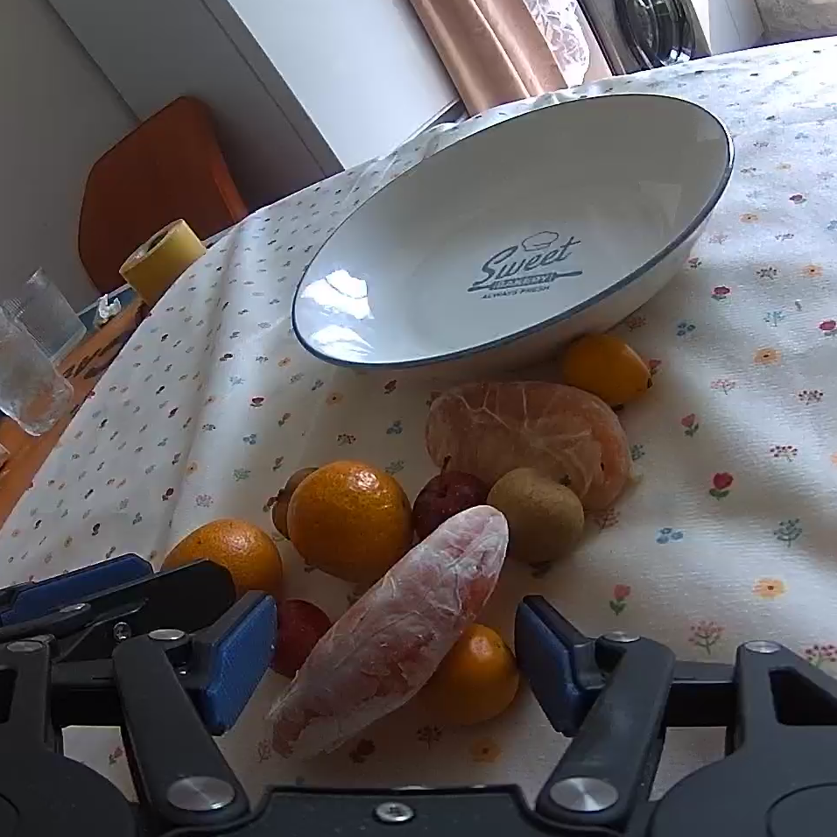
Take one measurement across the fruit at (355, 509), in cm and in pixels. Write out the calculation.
Physical size ≈ 3.5 cm
Endpoints: (327, 573), (374, 468)
Size in the image = √((374 − 327)² + (573 − 468)²) = 115 px
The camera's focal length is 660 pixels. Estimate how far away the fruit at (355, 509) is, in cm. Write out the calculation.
Depth = focal length × physical size / size in the image = 660 × 3.5 / 115 = 20.1 cm
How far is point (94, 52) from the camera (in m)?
1.11
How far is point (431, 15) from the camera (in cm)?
102.0
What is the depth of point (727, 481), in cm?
16.3
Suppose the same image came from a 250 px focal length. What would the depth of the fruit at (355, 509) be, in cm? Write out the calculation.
Depth = focal length × physical size / size in the image = 250 × 3.5 / 115 = 7.6 cm
